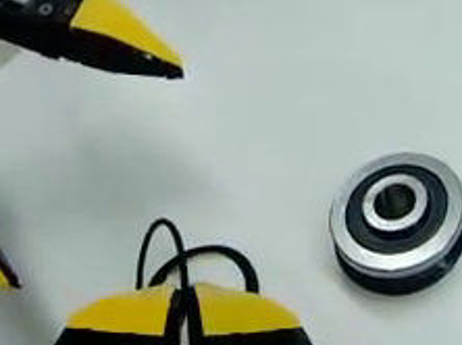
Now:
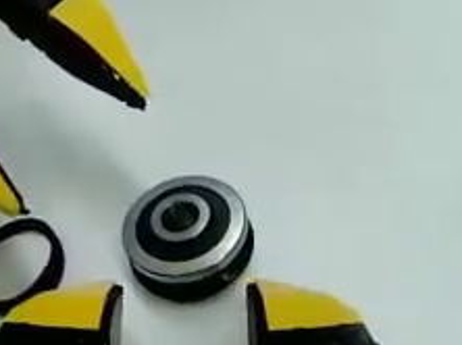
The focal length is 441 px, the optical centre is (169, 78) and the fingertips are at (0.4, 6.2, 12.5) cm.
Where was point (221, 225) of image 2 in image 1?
[439, 210]
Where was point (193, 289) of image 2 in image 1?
[409, 282]
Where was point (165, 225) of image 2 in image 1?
[379, 213]
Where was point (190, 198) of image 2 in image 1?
[404, 180]
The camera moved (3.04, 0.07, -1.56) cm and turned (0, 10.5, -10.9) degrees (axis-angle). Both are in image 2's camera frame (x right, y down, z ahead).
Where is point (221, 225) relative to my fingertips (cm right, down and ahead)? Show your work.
Match in image 1: (439, 210)
Lens distortion: too large to triangulate
Depth by eye ≈ 13.2 cm
Right of the camera ≈ 1.6 cm
Down from the camera ≈ 4.6 cm
Offset = (right, down, depth) − fingertips = (1.6, 4.6, 13.2) − (0.4, 6.2, 12.5) = (1.2, -1.6, 0.7) cm
Between the fingers? maybe
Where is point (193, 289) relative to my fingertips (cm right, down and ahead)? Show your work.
Match in image 1: (409, 282)
Lens distortion: too large to triangulate
Depth by eye ≈ 12.5 cm
Right of the camera ≈ 0.8 cm
Down from the camera ≈ 6.6 cm
Offset = (right, down, depth) − fingertips = (0.8, 6.6, 12.5) − (0.4, 6.2, 12.5) = (0.4, 0.4, 0.0) cm
Between the fingers? yes
